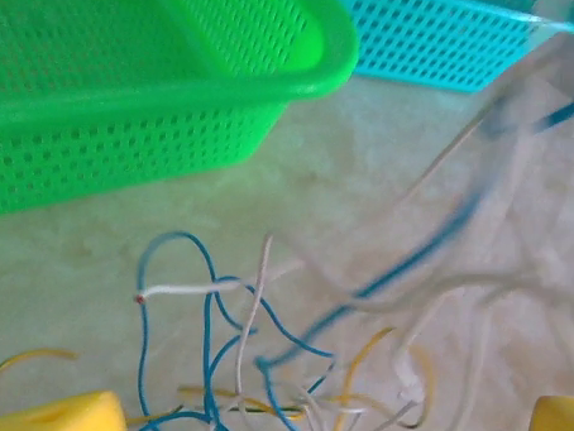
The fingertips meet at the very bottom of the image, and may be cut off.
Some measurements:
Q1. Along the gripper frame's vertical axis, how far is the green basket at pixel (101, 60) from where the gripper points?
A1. up by 1.4 inches

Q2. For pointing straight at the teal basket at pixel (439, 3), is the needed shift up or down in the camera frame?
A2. up

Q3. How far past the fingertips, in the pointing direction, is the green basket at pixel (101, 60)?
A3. 10.8 inches

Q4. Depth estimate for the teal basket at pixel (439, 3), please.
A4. 13.8 inches

